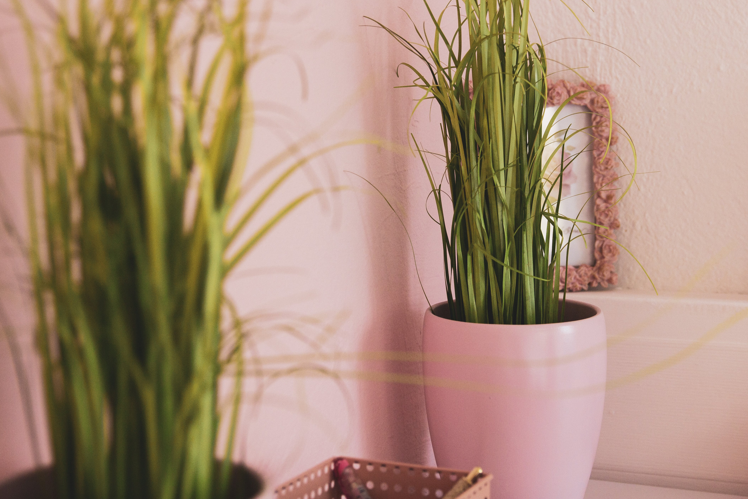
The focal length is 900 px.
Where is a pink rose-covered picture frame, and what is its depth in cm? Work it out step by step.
Location: (599, 183)
Opposite edges: (590, 86), (601, 285)
Apparent size = sqrt((601 - 590)**2 + (285 - 86)**2) = 199 px
True size ~ 17.7 cm
Distance from the camera = focal length * true size / apparent size = 900 * 17.7 / 199 = 80.1 cm
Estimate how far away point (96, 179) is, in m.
0.358
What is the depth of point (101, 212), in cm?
36.2
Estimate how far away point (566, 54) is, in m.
0.831
